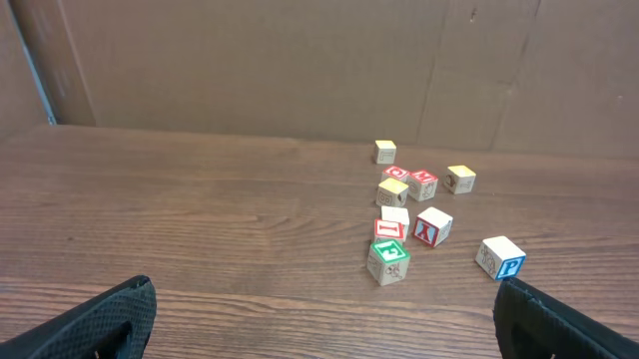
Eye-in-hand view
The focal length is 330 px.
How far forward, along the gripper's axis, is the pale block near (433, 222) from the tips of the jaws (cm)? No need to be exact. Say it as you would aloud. Twenty-three centimetres
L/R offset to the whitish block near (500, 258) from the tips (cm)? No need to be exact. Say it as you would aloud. Eighteen centimetres right
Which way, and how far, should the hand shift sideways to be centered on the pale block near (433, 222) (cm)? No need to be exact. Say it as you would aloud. Thirteen centimetres right
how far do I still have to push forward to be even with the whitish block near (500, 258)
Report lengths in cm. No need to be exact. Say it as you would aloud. Eighteen centimetres
